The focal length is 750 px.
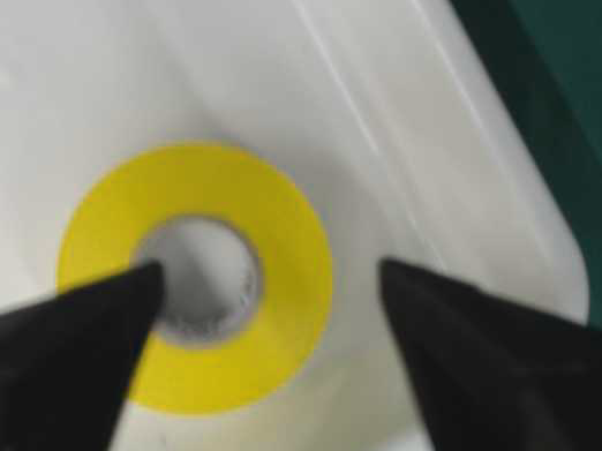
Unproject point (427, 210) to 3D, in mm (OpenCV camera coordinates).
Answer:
(39, -5, 231)

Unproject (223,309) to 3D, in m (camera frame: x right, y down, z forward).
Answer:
(-0.022, 0.023, 0.208)

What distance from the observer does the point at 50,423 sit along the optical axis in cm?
7.8

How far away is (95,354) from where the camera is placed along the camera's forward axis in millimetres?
92

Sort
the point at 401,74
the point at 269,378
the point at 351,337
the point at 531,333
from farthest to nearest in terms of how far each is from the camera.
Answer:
the point at 401,74
the point at 269,378
the point at 351,337
the point at 531,333

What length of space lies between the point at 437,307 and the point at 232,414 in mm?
125

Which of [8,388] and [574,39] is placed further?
[574,39]

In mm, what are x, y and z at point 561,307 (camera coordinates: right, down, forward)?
(68, 21, 198)

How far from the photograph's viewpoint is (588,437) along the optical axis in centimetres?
7.6

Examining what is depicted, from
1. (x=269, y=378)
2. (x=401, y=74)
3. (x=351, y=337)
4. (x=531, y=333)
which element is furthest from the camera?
(x=401, y=74)

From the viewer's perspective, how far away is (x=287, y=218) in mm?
208

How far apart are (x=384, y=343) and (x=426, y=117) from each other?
137mm

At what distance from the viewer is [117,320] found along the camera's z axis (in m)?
0.11

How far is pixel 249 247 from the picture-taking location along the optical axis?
0.21 meters

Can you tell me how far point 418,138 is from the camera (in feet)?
0.74

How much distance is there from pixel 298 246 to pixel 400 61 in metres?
0.07

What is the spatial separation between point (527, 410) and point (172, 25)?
0.18 m

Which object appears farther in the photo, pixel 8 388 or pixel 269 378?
pixel 269 378

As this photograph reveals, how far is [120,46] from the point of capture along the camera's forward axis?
22.6cm

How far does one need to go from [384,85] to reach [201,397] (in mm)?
107

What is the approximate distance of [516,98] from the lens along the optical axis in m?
0.24

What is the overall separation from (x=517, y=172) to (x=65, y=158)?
130 mm

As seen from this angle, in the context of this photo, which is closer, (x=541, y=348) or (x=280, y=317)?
(x=541, y=348)
